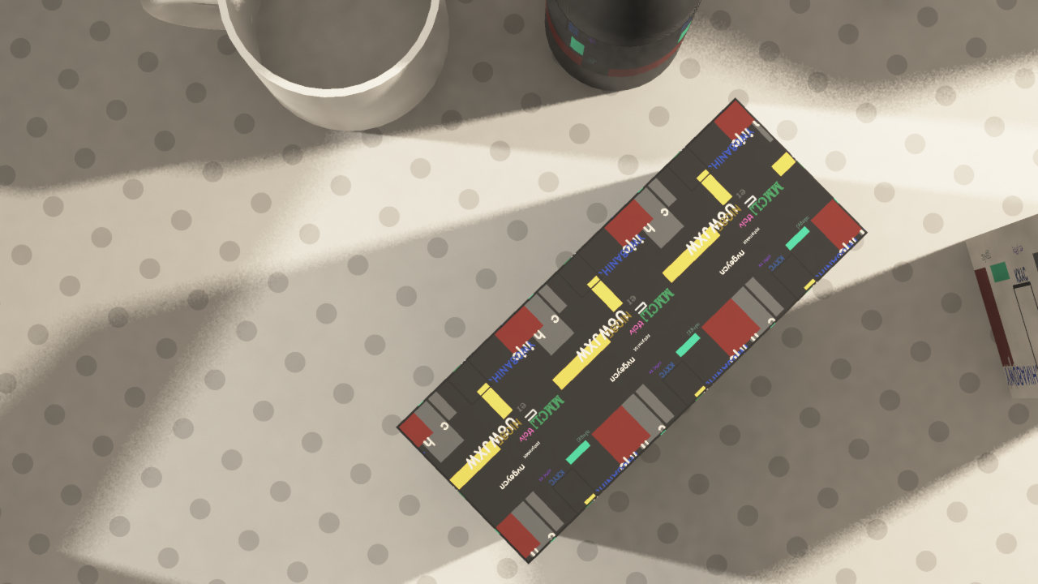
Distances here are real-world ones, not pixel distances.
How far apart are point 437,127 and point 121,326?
15.9 cm

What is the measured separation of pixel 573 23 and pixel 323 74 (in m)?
0.153

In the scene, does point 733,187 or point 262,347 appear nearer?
point 733,187

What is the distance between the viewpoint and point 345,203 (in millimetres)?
908

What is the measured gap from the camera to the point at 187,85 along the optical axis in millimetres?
910

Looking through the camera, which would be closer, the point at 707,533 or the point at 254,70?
the point at 254,70

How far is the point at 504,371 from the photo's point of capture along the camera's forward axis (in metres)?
0.706

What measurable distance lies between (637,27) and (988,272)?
0.684 ft

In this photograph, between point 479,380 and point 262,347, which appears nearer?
point 479,380

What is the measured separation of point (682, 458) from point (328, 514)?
5.95 inches

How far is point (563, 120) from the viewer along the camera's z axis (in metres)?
0.910

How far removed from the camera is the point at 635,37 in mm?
777

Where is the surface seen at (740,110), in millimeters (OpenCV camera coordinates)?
(74, -60, 710)

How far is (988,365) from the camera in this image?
0.904 metres

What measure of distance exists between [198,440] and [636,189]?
214mm

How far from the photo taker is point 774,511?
901mm

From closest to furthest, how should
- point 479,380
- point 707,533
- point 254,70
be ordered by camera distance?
point 479,380
point 254,70
point 707,533

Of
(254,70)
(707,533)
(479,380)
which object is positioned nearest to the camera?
(479,380)

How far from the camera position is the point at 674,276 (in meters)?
0.707

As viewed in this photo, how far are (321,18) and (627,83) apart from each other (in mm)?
133

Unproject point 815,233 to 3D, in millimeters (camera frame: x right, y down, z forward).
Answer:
(98, -20, 708)

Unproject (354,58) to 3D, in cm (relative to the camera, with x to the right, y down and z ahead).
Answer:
(-7.0, -9.9, 90.7)

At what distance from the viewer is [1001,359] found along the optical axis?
903 mm
